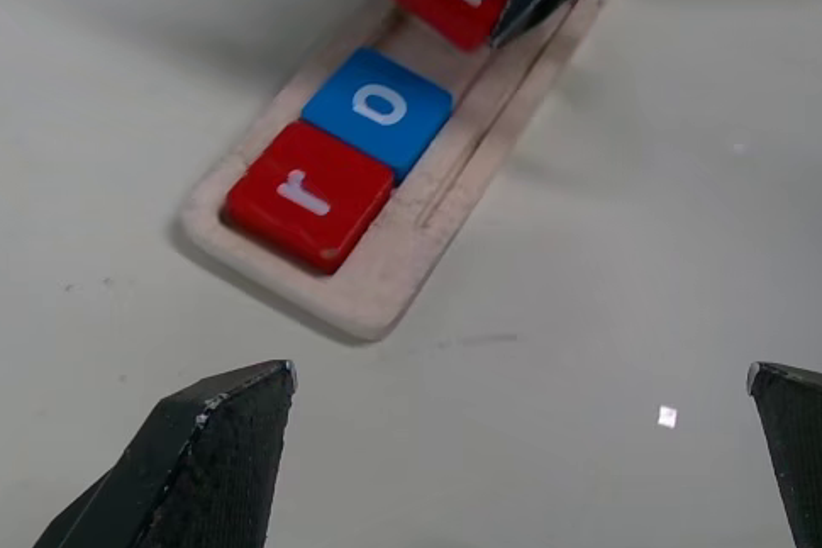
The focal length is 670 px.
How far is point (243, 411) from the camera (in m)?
0.082
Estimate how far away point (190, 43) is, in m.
0.180
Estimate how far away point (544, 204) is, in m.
0.176
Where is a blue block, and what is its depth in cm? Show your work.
Position in the image: (378, 106)
Endpoints: (331, 76), (431, 142)
Span in the image = √((431 − 331)² + (142 − 76)²) = 120 px
Real span ≈ 3.2 cm
Distance from the camera = focal length × real span ÷ span in the image = 670 × 3.2 ÷ 120 = 17.9 cm
